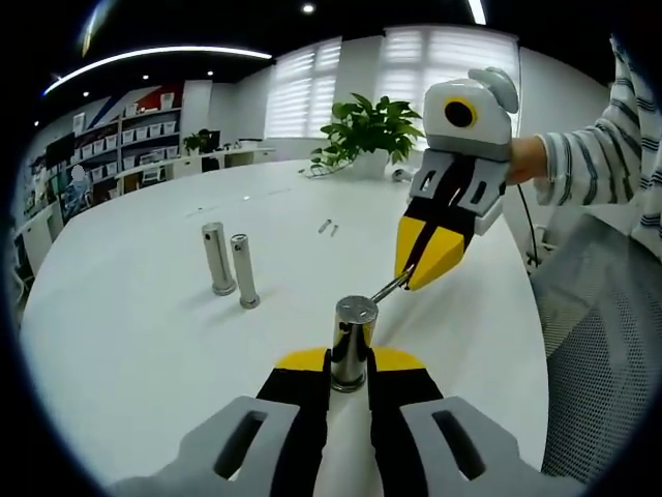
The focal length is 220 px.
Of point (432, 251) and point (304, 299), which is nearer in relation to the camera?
point (432, 251)

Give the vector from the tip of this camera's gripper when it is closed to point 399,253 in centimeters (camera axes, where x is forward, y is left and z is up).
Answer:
(3.2, -3.3, 5.8)

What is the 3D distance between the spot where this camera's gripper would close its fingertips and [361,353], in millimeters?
13

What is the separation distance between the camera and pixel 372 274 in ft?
0.793

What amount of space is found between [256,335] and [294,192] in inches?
17.60

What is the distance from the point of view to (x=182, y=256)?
0.734 ft

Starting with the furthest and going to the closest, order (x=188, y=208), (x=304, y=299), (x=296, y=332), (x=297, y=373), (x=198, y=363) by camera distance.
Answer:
(x=188, y=208)
(x=304, y=299)
(x=296, y=332)
(x=198, y=363)
(x=297, y=373)

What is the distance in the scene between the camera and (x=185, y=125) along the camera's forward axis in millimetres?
3014

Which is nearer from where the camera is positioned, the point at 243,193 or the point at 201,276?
the point at 201,276

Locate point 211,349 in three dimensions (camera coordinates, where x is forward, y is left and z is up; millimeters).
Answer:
(128, 99, -71)

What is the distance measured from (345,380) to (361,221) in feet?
1.001

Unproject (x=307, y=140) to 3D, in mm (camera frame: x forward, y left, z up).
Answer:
(3012, 584, 1720)

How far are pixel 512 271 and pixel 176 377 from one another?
0.435 m

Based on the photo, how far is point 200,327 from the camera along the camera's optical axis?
0.466 feet

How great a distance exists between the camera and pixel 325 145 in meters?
2.868

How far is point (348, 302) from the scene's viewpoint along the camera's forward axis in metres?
0.104

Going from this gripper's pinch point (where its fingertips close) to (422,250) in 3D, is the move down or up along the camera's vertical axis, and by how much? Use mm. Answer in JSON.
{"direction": "up", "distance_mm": 61}

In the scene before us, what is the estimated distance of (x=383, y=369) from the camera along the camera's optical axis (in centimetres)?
8.1

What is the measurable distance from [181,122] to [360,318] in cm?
510.4

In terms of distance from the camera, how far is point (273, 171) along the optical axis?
822mm

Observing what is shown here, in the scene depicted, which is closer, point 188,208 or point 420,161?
point 188,208

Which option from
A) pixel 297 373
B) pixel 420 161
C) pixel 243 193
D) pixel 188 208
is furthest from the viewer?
pixel 420 161

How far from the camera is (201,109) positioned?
3.138m

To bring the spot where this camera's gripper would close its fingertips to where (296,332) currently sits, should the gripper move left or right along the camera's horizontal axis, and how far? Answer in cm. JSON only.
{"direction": "left", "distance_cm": 4.2}

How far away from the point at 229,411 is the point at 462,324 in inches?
7.83

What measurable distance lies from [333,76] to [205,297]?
340.3 centimetres

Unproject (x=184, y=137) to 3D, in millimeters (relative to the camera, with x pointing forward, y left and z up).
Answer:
(3105, 3288, 2359)
